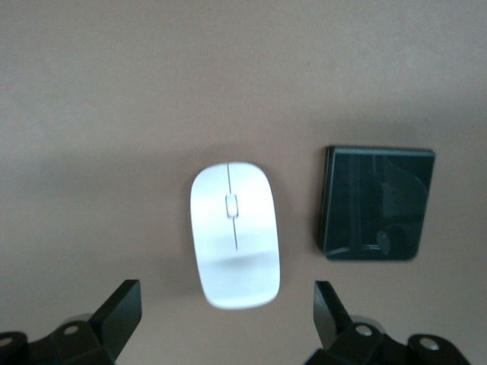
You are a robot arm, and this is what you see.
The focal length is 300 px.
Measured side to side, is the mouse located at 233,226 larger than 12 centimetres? no
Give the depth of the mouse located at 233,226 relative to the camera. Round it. ~20 centimetres
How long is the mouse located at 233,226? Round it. ~11 centimetres
